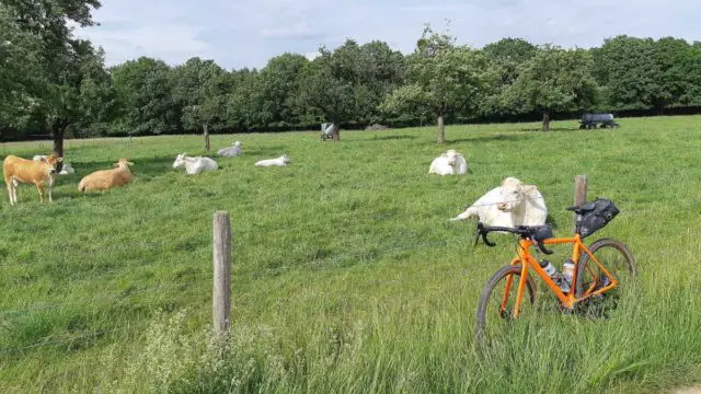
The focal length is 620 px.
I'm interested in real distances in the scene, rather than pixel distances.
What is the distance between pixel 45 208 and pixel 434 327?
38.7 feet

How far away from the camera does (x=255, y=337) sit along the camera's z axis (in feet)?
13.6

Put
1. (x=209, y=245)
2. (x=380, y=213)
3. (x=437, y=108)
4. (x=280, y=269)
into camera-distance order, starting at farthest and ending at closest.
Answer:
(x=437, y=108)
(x=380, y=213)
(x=209, y=245)
(x=280, y=269)

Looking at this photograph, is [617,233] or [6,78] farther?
[6,78]

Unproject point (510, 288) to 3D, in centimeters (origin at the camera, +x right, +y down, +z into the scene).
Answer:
(131, 75, 504)

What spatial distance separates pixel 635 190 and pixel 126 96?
25673 millimetres

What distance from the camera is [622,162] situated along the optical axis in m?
18.9

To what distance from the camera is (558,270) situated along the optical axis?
6094 millimetres

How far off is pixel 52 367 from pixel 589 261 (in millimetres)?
4807

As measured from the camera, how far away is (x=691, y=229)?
9359 mm

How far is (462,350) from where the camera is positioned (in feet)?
14.2

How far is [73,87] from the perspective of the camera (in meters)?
28.0

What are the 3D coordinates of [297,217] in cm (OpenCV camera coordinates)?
(-104, 40, 1207)

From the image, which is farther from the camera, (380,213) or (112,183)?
(112,183)

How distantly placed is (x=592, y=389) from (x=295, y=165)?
18010 millimetres

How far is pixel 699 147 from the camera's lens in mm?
22781

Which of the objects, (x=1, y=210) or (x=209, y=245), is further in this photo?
(x=1, y=210)

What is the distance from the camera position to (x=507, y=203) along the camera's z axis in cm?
963

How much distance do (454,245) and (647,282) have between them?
4.10m

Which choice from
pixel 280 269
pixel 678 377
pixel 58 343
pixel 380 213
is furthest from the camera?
pixel 380 213

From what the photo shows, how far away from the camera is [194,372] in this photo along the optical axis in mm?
3637

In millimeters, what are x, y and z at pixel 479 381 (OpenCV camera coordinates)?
(808, 1159, 3869)

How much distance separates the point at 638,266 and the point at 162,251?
695cm
